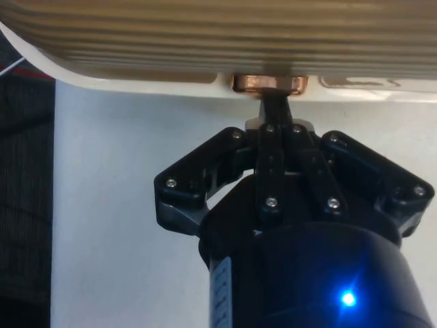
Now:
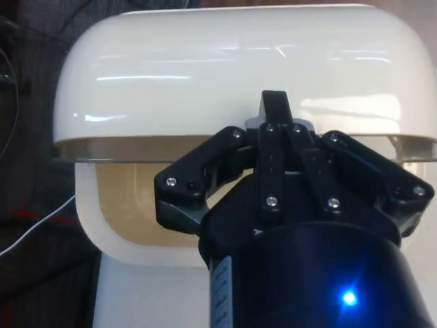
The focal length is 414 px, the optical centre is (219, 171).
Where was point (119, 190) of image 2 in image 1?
out of view
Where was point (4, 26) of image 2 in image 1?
out of view
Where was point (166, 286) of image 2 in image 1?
[148, 135]
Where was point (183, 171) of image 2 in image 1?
moved
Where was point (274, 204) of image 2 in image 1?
moved
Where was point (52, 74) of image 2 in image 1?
out of view
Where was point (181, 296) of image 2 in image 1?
[169, 148]
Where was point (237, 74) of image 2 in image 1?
out of view
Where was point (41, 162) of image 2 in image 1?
out of view
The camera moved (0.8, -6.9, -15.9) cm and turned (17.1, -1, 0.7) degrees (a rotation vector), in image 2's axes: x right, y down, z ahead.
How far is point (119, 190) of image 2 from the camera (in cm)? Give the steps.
Match in image 1: out of view, so can't triangulate
Depth ~ 49.9 cm
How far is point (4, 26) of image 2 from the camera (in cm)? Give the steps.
Match in image 1: out of view, so can't triangulate
Depth ~ 132.8 cm
